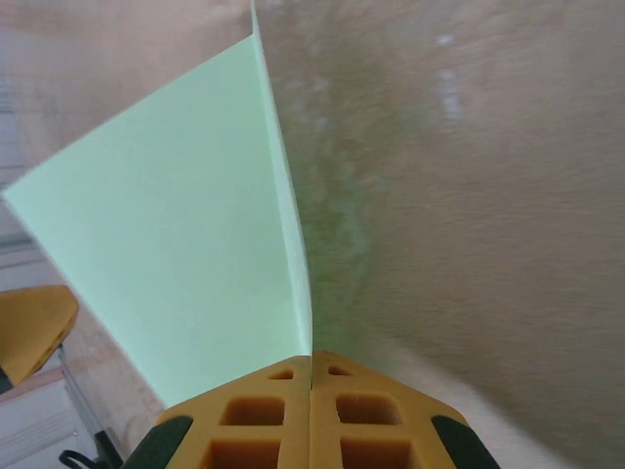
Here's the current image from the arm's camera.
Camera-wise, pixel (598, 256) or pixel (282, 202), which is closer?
Pixel (598, 256).
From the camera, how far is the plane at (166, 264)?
0.105 m.
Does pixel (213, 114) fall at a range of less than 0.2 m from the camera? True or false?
True.
